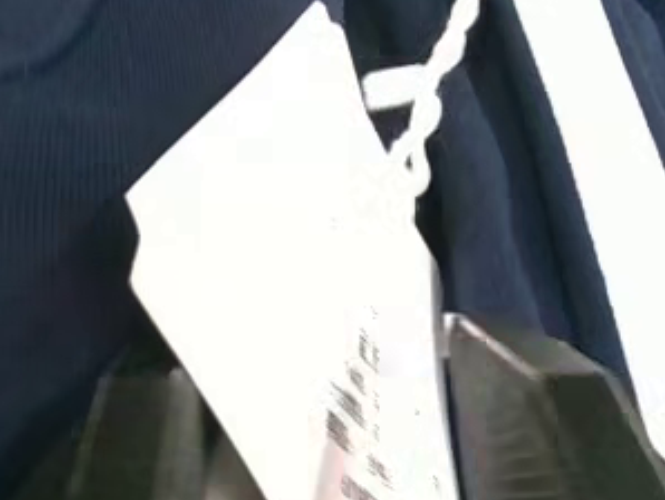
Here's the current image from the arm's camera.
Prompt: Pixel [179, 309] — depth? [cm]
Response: The camera sees pixel [179, 309] at a depth of 7.9 cm.

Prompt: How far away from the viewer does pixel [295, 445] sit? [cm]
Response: From the viewpoint of this photo, pixel [295, 445] is 8.5 cm away.

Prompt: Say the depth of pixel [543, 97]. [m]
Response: Seen from the camera, pixel [543, 97] lies at a depth of 0.132 m.

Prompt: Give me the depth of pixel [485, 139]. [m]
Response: Pixel [485, 139] sits 0.130 m from the camera.

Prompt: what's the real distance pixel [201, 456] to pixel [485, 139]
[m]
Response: The distance from pixel [201, 456] to pixel [485, 139] is 0.072 m.

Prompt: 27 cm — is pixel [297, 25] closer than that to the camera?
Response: Yes.

